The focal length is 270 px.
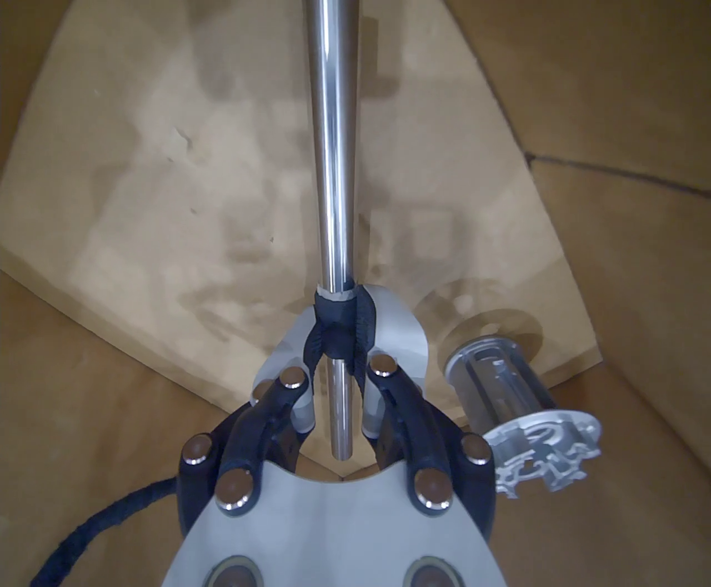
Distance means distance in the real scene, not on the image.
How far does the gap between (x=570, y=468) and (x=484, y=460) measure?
8.9cm

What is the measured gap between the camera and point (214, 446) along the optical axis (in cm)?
7.0

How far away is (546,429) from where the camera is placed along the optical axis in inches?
4.19

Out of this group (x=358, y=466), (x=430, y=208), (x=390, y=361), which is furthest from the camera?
(x=358, y=466)

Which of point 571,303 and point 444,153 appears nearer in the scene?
point 444,153

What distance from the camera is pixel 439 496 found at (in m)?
0.053

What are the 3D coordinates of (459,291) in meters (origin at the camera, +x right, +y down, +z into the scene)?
(0.056, 0.000, 0.137)

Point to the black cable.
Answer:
(90, 527)

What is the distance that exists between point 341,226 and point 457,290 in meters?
0.076

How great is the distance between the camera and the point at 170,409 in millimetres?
158

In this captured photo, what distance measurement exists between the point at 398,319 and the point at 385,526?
0.061 meters

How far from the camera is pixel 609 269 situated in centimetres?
9.6

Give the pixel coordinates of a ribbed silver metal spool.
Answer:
(519,412)

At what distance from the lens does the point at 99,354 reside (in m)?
0.144

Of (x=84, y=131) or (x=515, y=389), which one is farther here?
(x=515, y=389)

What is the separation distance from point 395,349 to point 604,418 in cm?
15.2

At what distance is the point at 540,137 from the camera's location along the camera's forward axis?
0.083 m

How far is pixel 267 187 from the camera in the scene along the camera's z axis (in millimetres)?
108

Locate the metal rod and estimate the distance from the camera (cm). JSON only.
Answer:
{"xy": [331, 167], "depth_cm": 8.2}

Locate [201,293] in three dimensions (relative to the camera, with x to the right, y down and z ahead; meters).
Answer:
(-0.076, 0.001, 0.135)
